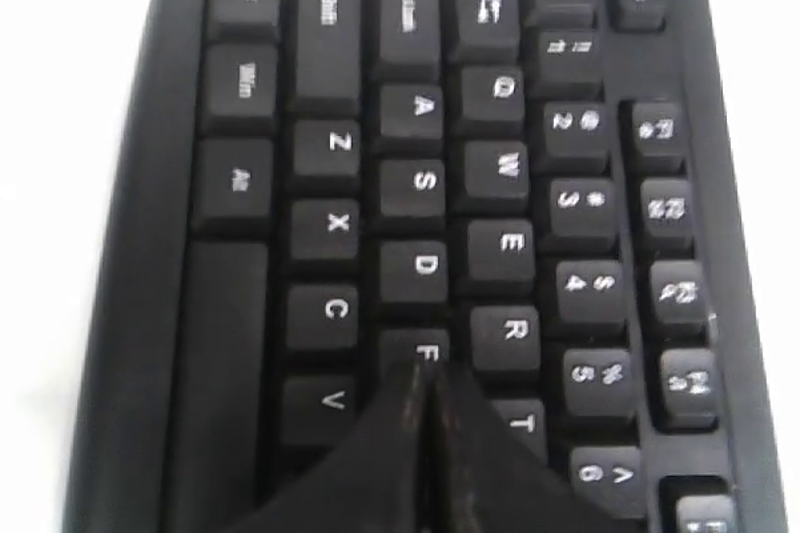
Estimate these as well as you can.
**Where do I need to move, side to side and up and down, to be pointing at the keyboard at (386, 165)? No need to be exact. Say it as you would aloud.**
left one centimetre, then up four centimetres

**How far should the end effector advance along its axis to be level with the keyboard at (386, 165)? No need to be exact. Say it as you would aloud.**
four centimetres

